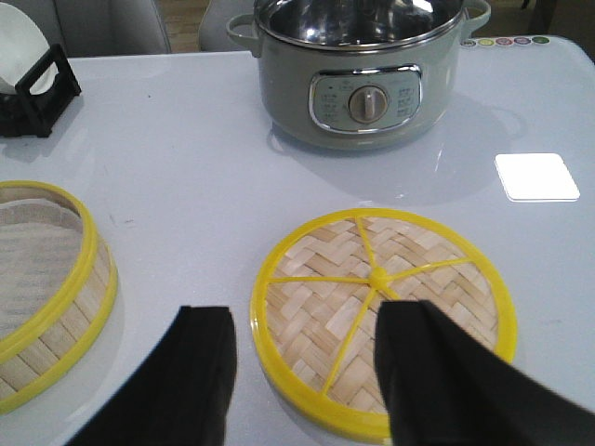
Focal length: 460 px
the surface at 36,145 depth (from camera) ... 62 centimeters
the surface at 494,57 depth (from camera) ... 70 centimeters
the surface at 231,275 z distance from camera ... 44 centimeters
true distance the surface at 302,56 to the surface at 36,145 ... 39 centimeters
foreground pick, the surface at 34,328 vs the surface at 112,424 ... the surface at 112,424
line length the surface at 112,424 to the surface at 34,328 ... 32 centimeters
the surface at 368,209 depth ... 47 centimeters
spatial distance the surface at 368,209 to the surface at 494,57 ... 40 centimeters
